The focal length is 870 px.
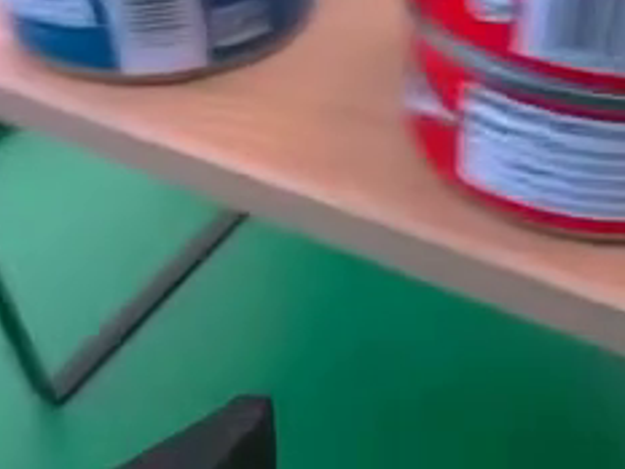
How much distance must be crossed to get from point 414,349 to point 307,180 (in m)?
0.163

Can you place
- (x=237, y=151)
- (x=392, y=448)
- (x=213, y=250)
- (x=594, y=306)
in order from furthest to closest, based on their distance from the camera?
(x=213, y=250)
(x=392, y=448)
(x=237, y=151)
(x=594, y=306)

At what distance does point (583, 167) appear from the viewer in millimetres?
153

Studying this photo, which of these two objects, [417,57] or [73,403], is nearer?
[417,57]

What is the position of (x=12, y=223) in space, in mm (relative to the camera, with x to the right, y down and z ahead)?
(-130, -4, 403)

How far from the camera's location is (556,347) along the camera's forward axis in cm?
32.6

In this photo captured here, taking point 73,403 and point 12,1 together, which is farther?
point 73,403

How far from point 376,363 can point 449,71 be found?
0.609ft

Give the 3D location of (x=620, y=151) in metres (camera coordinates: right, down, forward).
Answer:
(0.054, -0.015, 0.149)

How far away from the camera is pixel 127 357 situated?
342 mm

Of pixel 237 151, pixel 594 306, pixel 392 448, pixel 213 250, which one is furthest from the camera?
pixel 213 250

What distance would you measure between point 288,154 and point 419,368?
0.157 metres

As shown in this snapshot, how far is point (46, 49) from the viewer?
0.701 feet

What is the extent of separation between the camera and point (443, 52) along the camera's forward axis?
0.160 metres

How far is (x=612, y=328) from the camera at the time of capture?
6.11 inches

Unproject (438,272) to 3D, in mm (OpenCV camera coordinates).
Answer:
(25, 8, 172)

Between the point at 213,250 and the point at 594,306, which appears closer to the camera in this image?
the point at 594,306

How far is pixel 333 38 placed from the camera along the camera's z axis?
0.223 meters

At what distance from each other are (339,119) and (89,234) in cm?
22.2

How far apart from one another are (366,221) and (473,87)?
35 mm

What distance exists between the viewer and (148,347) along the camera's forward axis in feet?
1.132

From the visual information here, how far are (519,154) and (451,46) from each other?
0.90 inches

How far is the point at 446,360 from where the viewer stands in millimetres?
326
